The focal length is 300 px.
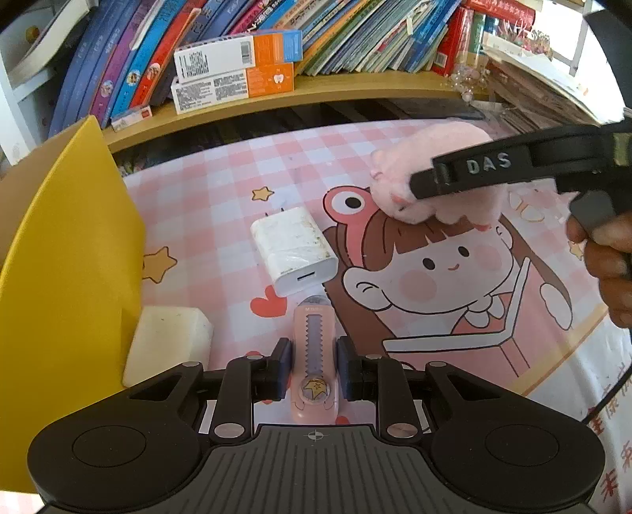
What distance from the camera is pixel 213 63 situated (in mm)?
248

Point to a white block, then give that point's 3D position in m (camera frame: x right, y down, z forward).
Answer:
(170,344), at (-0.079, 0.038, 0.141)

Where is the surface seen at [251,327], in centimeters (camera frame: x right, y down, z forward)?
(-4.1, 3.4, 18.0)

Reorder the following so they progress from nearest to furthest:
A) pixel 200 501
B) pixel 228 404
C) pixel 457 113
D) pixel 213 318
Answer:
pixel 200 501
pixel 228 404
pixel 213 318
pixel 457 113

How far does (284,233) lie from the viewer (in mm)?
190

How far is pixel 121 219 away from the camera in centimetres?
17.8

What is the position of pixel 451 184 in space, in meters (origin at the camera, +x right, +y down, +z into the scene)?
(0.059, -0.039, 0.116)

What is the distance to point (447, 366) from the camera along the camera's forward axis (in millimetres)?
89

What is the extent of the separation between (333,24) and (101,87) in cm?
31.5

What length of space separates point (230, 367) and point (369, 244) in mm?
155

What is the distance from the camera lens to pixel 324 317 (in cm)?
15.5

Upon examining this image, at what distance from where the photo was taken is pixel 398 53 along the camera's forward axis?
35.1cm

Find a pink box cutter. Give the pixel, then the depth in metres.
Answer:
(314, 316), 0.155 metres

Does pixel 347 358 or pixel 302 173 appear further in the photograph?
pixel 302 173

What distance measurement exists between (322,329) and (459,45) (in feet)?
1.658

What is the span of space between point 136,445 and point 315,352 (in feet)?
0.323

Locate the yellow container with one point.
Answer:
(71,257)

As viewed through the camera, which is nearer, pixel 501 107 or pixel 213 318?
pixel 213 318

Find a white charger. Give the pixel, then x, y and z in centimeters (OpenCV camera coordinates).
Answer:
(294, 250), at (-1.4, -1.4, 18.2)

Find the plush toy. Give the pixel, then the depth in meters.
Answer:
(431,146), 0.180 meters

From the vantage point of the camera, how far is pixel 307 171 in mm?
273

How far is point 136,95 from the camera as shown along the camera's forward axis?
0.911ft
